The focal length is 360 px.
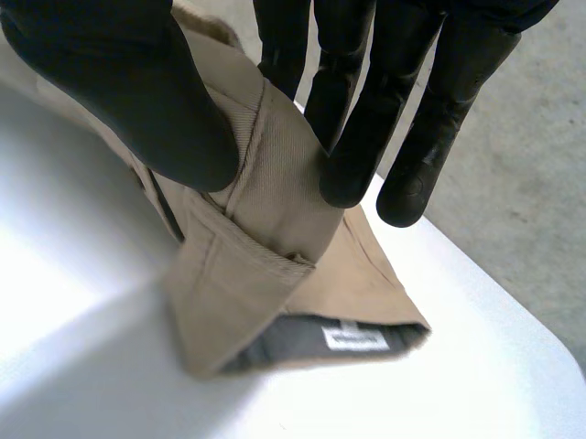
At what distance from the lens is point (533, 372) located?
1.567ft

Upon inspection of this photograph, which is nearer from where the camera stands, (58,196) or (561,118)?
(58,196)

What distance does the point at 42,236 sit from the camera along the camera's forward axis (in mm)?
210

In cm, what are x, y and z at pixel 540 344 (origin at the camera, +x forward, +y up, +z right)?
(55.9, -20.0, 39.3)

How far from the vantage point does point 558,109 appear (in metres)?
0.549

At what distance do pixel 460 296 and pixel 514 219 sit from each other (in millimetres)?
207

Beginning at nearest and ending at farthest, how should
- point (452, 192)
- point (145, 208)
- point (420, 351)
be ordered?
point (145, 208) → point (420, 351) → point (452, 192)

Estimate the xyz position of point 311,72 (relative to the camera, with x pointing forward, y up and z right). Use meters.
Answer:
(0.711, 0.284, 0.043)

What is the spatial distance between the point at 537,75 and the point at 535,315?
40.7cm

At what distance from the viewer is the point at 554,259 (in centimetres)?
60.2

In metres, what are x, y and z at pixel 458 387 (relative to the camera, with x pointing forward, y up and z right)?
(0.358, -0.171, 0.169)

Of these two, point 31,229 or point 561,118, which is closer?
point 31,229

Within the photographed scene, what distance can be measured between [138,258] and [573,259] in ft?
2.198

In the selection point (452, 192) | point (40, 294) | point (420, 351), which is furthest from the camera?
point (452, 192)

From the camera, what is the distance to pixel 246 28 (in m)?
0.752

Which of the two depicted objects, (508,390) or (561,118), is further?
(561,118)

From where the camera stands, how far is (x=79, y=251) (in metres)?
0.217

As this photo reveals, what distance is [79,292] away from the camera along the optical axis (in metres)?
0.201

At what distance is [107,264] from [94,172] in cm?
8.2

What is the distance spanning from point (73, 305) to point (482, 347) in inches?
17.66

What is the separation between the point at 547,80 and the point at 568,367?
44.9cm

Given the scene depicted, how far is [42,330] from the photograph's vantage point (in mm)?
180

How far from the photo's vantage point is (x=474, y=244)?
2.146ft
